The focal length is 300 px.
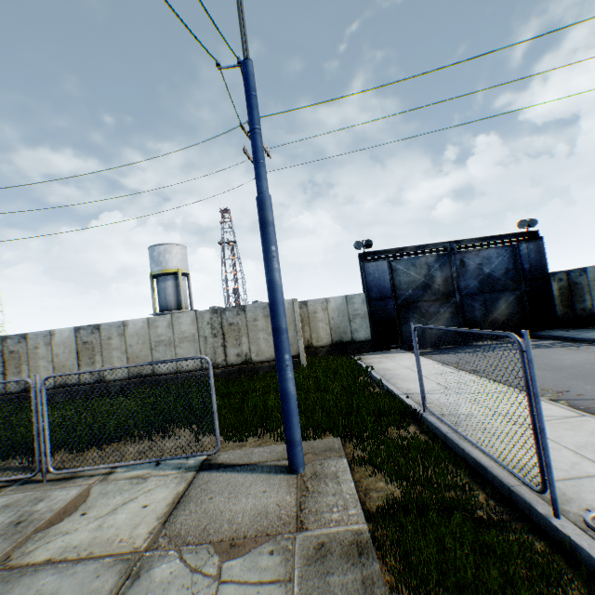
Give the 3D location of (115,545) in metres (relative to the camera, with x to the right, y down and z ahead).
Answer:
(-2.45, 3.34, 4.02)

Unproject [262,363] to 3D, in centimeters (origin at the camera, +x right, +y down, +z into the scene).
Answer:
(-172, 327, 1465)

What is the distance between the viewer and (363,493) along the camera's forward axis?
474 centimetres

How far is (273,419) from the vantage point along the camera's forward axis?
807 cm

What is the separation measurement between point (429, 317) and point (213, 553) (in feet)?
56.1

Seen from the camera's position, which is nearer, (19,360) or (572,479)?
(572,479)

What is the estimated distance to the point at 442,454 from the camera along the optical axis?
17.5 ft

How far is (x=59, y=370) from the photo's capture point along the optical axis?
14797 mm

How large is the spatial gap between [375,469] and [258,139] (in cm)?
648

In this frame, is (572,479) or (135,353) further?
(135,353)

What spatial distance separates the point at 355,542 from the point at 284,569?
87 centimetres

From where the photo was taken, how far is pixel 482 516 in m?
3.73

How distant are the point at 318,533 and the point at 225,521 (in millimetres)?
1380

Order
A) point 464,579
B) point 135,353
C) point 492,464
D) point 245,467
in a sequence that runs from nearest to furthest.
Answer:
point 464,579
point 492,464
point 245,467
point 135,353

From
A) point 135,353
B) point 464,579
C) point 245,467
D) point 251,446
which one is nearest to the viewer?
point 464,579

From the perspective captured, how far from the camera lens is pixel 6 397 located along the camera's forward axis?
14.7 m

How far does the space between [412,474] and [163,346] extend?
13017 mm

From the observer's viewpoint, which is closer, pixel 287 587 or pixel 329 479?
pixel 287 587

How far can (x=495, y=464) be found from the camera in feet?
15.6

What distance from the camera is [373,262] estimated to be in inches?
717

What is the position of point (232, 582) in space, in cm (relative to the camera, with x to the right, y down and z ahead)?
(-70, 307, 321)

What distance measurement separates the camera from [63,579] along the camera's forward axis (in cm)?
354

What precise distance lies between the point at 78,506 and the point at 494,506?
6507 millimetres
